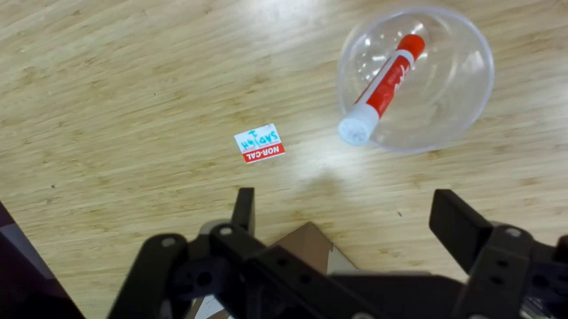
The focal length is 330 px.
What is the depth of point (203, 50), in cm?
33.5
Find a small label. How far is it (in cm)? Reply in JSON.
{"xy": [260, 143], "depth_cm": 37.1}
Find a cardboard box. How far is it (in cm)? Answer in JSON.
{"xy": [307, 245], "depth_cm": 37.2}
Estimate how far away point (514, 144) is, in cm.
31.5
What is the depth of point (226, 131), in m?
0.372
